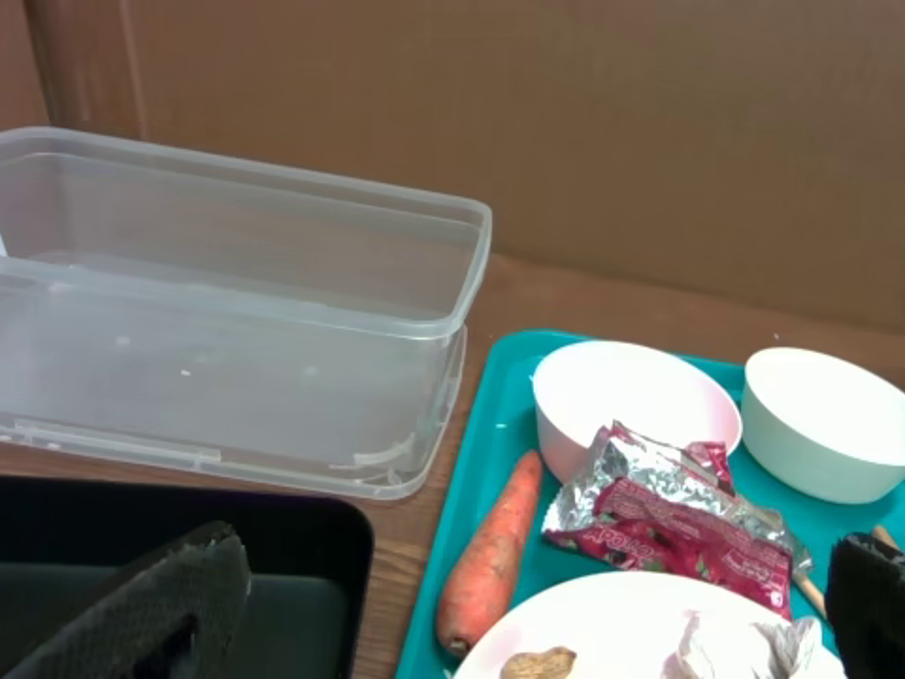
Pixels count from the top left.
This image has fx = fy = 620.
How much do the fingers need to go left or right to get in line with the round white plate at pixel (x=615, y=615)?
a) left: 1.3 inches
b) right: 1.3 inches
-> b
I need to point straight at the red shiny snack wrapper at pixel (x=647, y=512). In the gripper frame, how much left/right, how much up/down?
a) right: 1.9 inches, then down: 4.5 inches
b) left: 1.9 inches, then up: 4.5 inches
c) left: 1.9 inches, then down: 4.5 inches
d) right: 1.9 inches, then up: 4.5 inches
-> a
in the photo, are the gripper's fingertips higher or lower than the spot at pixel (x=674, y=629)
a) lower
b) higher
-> b
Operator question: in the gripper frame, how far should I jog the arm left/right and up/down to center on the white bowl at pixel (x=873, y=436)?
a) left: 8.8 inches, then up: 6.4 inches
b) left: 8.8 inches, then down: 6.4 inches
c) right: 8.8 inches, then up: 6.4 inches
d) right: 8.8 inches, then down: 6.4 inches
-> d
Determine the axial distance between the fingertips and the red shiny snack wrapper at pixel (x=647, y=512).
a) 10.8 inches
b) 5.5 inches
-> b
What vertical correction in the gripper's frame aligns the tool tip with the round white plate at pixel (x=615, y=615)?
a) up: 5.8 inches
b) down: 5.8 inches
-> b
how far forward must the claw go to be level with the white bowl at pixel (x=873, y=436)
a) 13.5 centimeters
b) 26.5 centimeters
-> b
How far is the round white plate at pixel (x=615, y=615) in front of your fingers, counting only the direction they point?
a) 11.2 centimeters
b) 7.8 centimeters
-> a
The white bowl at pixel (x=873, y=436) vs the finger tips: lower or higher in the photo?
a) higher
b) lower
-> a
